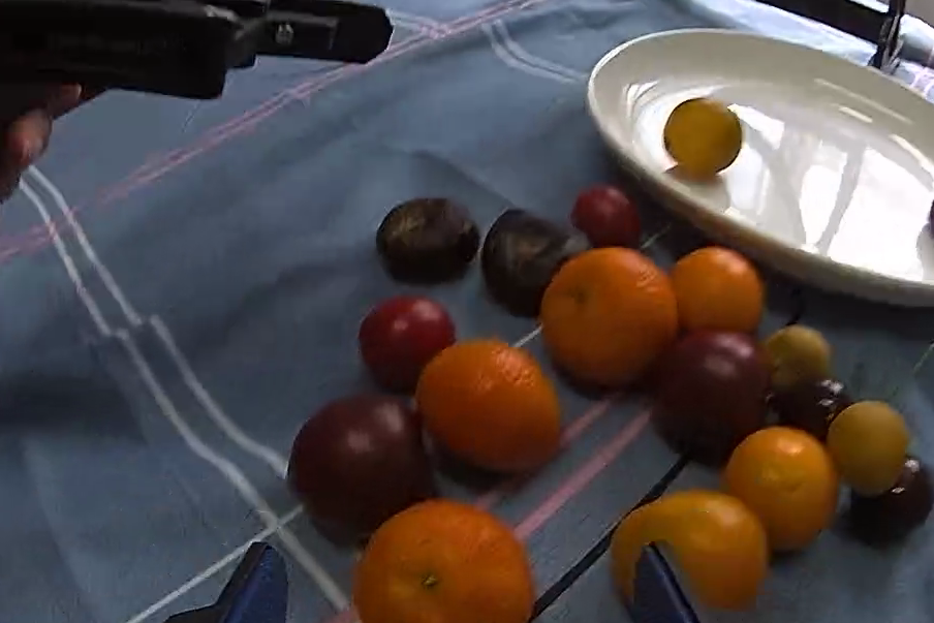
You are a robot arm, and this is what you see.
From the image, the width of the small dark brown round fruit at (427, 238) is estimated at 4.1 centimeters.
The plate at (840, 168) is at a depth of 29.4 centimeters.
